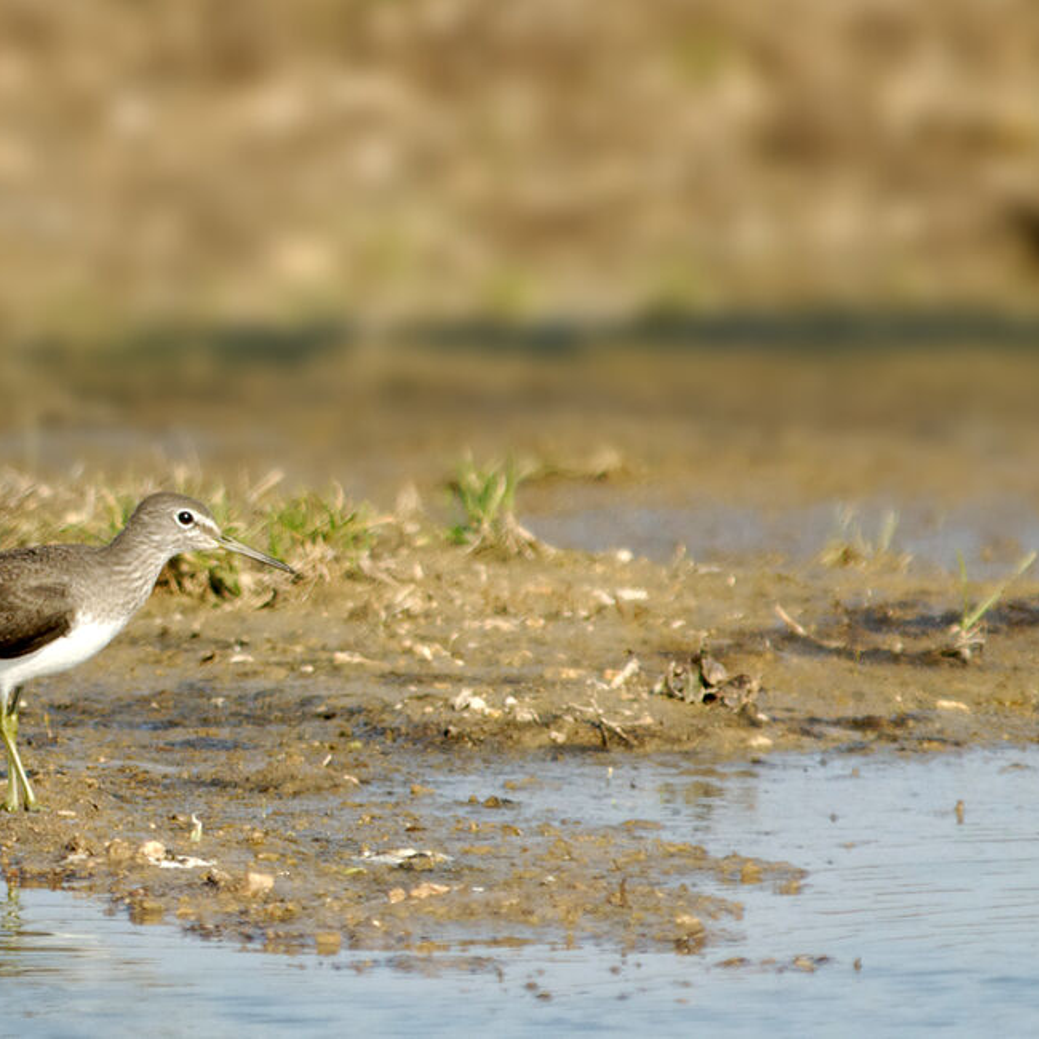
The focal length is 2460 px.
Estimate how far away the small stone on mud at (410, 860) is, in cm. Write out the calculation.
Opposite edges: (363, 855), (448, 863)
Physical size ≈ 28.1 cm
Size in pixels = √((448 - 363)² + (863 - 855)²) = 85 px
Depth = focal length · physical size / size in pixels = 2460 · 28.1 / 85 = 813.2 cm
